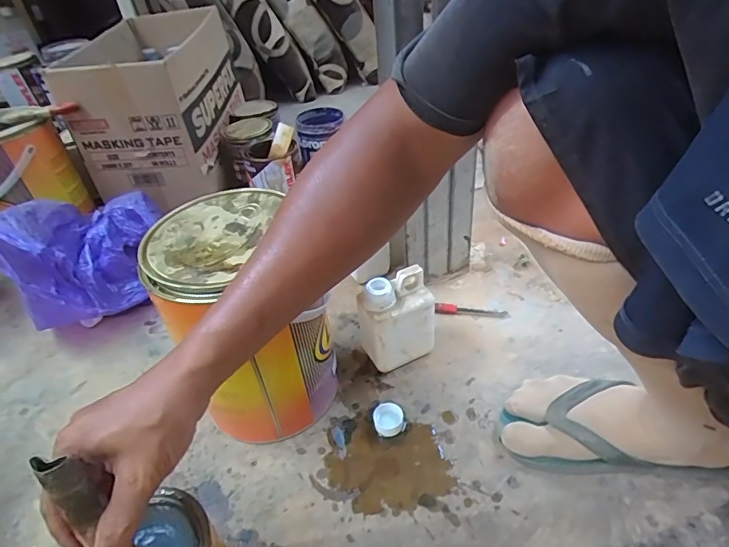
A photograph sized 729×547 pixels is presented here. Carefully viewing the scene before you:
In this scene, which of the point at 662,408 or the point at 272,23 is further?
the point at 272,23

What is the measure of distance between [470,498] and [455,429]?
8.0 cm

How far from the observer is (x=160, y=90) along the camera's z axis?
85.9cm

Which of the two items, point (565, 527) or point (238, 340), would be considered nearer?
point (238, 340)

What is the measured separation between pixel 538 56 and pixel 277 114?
97.8 centimetres

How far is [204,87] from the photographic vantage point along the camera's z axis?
96.0 cm

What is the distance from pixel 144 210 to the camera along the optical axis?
2.569 feet

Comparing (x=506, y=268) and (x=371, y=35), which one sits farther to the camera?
(x=371, y=35)

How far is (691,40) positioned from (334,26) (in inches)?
58.62

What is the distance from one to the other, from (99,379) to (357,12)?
51.42 inches

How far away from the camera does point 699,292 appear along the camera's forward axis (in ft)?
0.566

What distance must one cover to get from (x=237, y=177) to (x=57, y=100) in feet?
1.152

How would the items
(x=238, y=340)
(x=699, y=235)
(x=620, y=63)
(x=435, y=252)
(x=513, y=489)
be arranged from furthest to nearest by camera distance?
1. (x=435, y=252)
2. (x=513, y=489)
3. (x=238, y=340)
4. (x=620, y=63)
5. (x=699, y=235)

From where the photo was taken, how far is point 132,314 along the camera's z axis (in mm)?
760

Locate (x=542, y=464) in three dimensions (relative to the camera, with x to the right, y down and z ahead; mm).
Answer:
(195, 210, 515)

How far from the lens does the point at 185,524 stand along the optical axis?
0.373 meters

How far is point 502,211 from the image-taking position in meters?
0.299

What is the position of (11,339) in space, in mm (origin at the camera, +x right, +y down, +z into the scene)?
(-566, 106, 756)

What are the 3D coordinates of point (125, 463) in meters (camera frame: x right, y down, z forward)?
(-0.149, 0.119, 0.293)

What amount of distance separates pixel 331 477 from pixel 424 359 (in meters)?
0.201

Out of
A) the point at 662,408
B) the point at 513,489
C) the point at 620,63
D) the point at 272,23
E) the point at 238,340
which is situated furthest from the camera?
the point at 272,23

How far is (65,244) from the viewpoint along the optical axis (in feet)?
2.523

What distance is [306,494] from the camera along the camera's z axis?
0.511m
